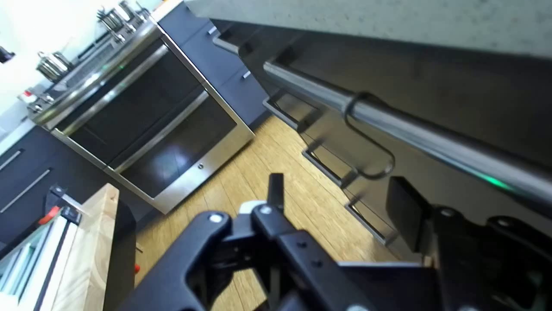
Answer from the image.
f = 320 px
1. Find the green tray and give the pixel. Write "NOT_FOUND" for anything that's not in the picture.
NOT_FOUND
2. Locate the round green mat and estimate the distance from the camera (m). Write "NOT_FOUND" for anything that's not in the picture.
NOT_FOUND
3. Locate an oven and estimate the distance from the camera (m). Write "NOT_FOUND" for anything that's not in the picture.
column 142, row 116, 1.629 m
